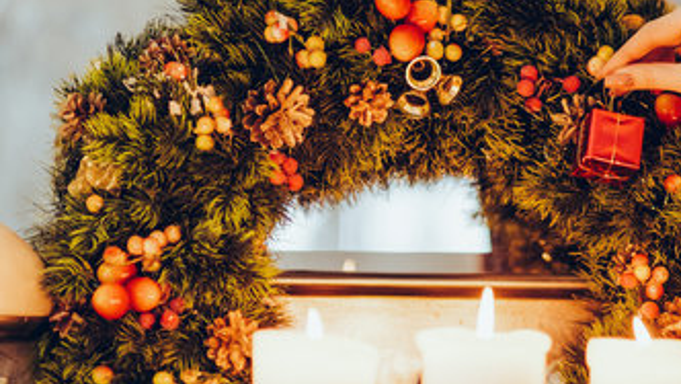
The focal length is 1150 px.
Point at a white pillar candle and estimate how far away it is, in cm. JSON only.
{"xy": [483, 376], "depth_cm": 58.8}
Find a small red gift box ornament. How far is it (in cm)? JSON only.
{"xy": [610, 146], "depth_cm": 75.6}
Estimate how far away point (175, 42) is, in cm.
75.8
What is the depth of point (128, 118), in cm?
74.3
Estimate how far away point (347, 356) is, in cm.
59.4
